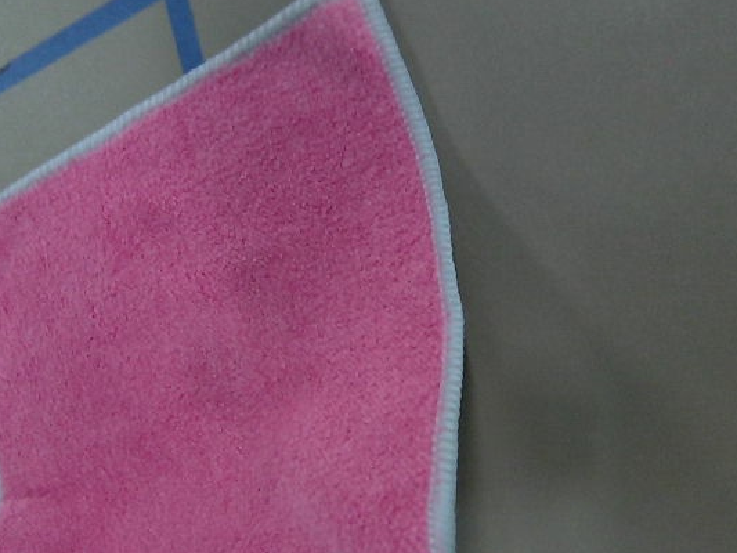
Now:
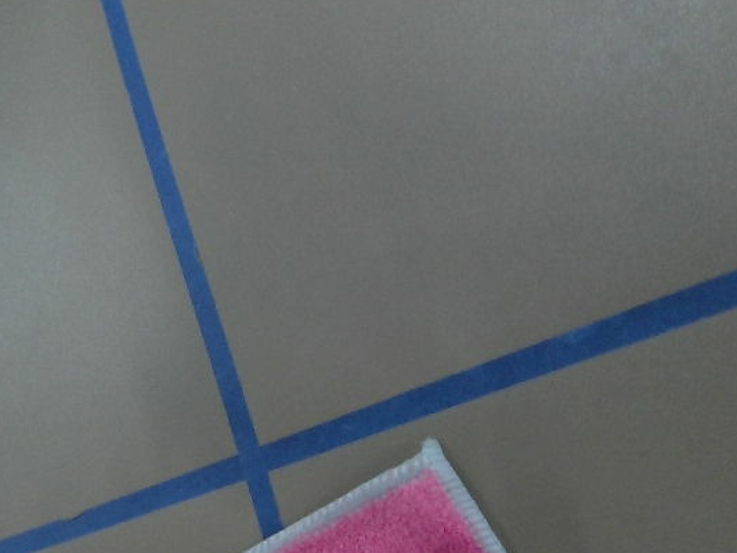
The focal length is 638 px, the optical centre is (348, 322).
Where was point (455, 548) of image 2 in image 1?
[363, 71]
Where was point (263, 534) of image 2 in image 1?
[183, 67]
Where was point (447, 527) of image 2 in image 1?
[358, 48]
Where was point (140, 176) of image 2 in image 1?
out of view
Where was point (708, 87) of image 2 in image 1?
out of view
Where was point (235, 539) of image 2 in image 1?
[157, 80]
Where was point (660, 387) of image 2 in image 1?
out of view
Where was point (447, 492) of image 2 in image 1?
[364, 15]
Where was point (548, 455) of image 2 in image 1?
out of view
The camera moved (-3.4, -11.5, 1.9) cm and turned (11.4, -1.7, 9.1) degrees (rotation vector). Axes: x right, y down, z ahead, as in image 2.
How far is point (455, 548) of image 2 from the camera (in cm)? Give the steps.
Match in image 1: (363, 71)
Lens distortion: small
With the camera's turn undone = (363, 71) rotated by (-11.4, 1.7, -9.1) degrees = (353, 207)
Disparity in y = 207 - 548 = -341 px
Pixels from centre = 207 - 322 = -115 px
Depth = (focal length · move down - pixels from centre · move ahead) / disparity = (638 · (-11.5) - (-115) · 1.9) / (-341) = (-7337 - (-218.5)) / (-341) = -7118.5 / (-341) = 20.9 cm
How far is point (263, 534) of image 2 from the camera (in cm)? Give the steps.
Match in image 1: (183, 67)
Lens distortion: small
With the camera's turn undone = (183, 67) rotated by (-11.4, 1.7, -9.1) degrees = (185, 231)
Disparity in y = 231 - 534 = -303 px
Pixels from centre = 231 - 322 = -91 px
Depth = (focal length · move down - pixels from centre · move ahead) / disparity = (638 · (-11.5) - (-91) · 1.9) / (-303) = (-7337 - (-172.9)) / (-303) = -7164.1 / (-303) = 23.6 cm
